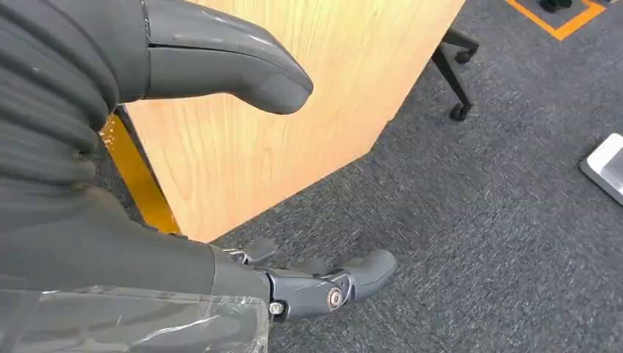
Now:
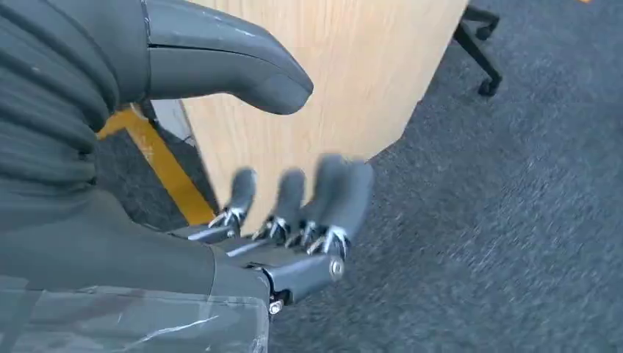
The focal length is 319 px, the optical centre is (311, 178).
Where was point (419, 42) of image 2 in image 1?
[392, 69]
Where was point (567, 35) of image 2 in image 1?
[538, 70]
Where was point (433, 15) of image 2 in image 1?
[408, 46]
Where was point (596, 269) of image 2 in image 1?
[529, 299]
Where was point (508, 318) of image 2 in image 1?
[444, 340]
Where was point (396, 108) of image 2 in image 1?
[365, 126]
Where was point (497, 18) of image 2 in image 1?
[476, 44]
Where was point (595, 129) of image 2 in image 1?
[549, 165]
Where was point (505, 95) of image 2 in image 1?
[473, 121]
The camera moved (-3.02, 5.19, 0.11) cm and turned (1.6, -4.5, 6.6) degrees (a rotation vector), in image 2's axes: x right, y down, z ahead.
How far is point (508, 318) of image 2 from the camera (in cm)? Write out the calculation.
Match in image 1: (444, 340)
Lens distortion: small
Without the rotation = (444, 340) rotated by (-1.6, 4.5, -6.6) degrees = (496, 339)
Shift in y = 339 − 318 = 21 px
Pixels from centre = 339 − 178 = 161 px
Depth = (focal length × move down − pixels from centre × move ahead) ÷ shift = (319 × 5.19 − 161 × 0.11) ÷ 21 = (1655.61 − 17.71) ÷ 21 = 1637.9 ÷ 21 = 78.0 cm
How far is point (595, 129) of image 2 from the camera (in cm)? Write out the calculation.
Match in image 1: (549, 165)
Lens distortion: small
Without the rotation = (549, 165) rotated by (-1.6, 4.5, -6.6) degrees = (587, 143)
Shift in y = 143 − 129 = 14 px
Pixels from centre = 143 − 178 = -35 px
Depth = (focal length × move down − pixels from centre × move ahead) ÷ shift = (319 × 5.19 − (-35) × 0.11) ÷ 14 = (1655.61 − (-3.85)) ÷ 14 = 1659.46 ÷ 14 = 118.5 cm
